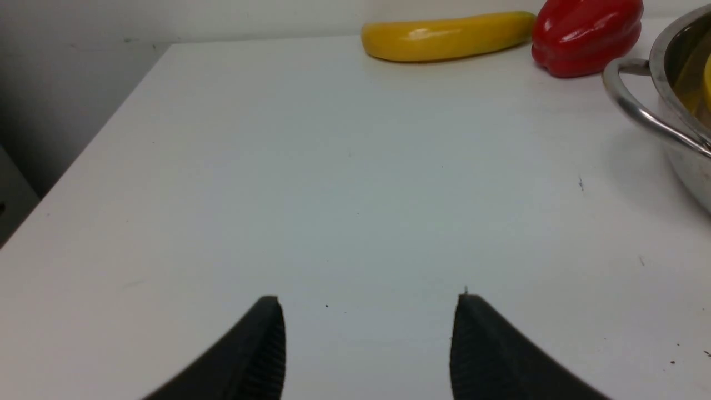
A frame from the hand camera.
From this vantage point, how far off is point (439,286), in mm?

Around 287 millimeters.

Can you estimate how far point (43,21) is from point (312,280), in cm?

I'd say 50.8 centimeters.

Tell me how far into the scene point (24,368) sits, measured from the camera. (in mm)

The camera is 269 millimeters from point (24,368).

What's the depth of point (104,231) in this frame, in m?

Somewhere near 0.344 meters.

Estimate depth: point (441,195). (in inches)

Roughly 13.5 inches.

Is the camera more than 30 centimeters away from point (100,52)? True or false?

True.

